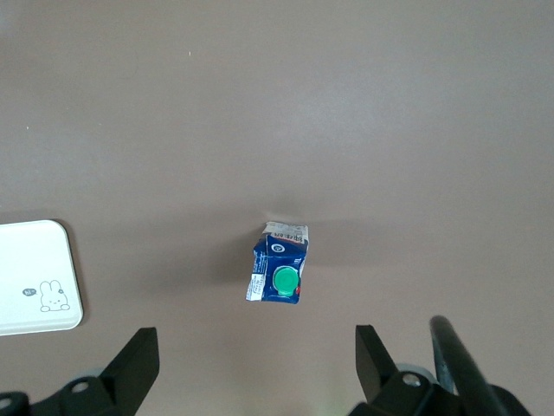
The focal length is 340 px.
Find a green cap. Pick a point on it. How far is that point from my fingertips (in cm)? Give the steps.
Where the fingertips would meet: at (256, 331), depth ≈ 16.4 cm
Green cap: at (286, 276), depth ≈ 41.9 cm
Forward = object depth - fingertip depth = 41.9 - 16.4 = 25.5 cm
Right of the fingertips ≈ 2.0 cm
Down from the fingertips ≈ 2.4 cm
Distance = √(forward² + right² + down²) = √(25.5² + 2.0² + 2.4²) = 25.7 cm
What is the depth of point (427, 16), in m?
0.552
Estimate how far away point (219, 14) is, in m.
0.564
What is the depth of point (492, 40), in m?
0.554
